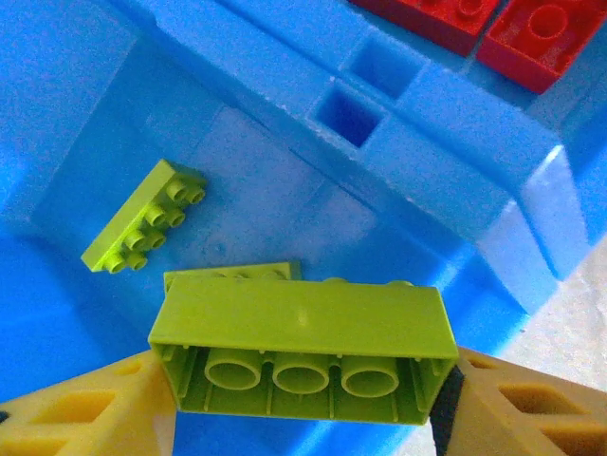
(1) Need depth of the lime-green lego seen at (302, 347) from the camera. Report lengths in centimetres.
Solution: Approximately 7.6 centimetres
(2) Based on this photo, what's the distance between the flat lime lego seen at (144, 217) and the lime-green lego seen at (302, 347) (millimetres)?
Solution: Approximately 126 millimetres
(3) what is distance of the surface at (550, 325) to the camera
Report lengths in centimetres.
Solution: Approximately 15.7 centimetres
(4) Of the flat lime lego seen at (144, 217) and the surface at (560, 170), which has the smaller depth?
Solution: The surface at (560, 170)
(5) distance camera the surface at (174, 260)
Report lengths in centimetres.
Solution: Approximately 20.0 centimetres
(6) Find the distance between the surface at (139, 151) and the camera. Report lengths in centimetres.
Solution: Approximately 20.6 centimetres
